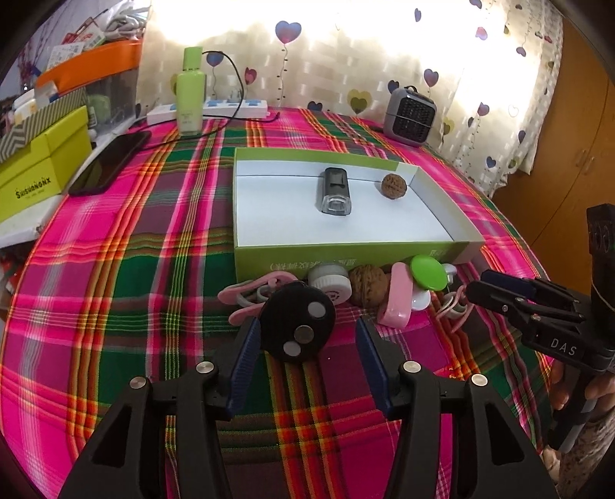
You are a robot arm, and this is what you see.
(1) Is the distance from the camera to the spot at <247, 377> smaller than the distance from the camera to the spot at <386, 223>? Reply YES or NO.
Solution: YES.
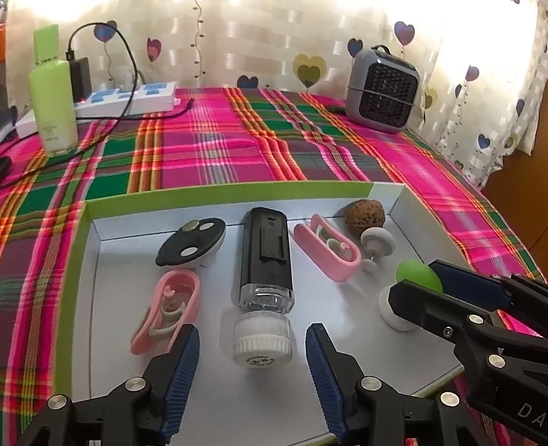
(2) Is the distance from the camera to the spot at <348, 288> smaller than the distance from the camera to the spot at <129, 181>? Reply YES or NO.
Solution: YES.
